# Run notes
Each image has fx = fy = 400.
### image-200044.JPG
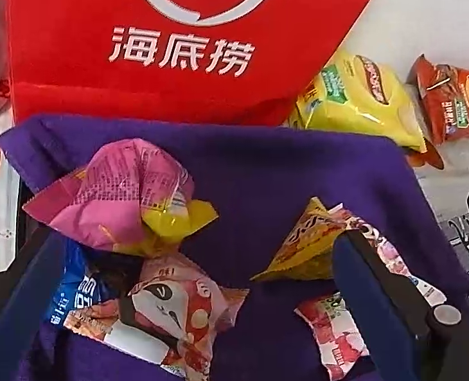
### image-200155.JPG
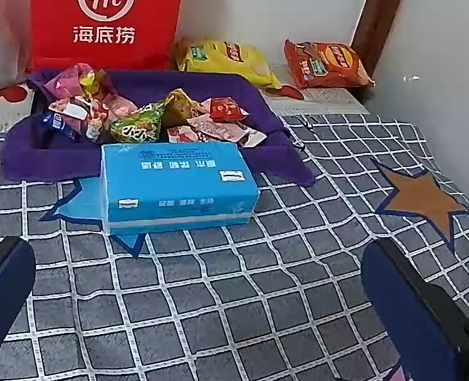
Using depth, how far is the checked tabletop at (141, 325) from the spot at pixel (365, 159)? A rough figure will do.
43 centimetres

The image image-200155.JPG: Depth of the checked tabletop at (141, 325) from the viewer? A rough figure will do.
32 centimetres

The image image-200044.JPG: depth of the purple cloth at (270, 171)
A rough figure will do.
32 centimetres

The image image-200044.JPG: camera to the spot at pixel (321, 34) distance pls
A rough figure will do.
26 centimetres

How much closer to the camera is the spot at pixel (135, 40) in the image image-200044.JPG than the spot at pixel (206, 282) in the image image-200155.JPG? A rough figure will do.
15 centimetres

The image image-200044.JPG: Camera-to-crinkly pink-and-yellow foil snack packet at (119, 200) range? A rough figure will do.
20 centimetres

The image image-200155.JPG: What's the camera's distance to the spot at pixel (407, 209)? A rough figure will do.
52 centimetres

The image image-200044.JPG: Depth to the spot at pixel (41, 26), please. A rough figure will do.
20 centimetres

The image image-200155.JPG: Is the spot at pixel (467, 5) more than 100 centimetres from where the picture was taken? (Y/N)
N

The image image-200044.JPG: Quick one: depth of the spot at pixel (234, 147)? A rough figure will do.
30 centimetres

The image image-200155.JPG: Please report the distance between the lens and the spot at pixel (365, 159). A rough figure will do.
60 centimetres

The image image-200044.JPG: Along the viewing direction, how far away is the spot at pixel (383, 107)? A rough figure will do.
40 centimetres

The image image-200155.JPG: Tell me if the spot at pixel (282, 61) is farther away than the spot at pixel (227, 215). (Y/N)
Y

